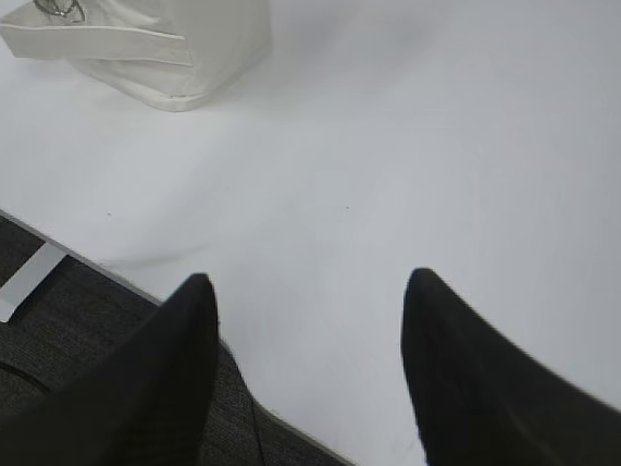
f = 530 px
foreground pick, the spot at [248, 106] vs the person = no person in view
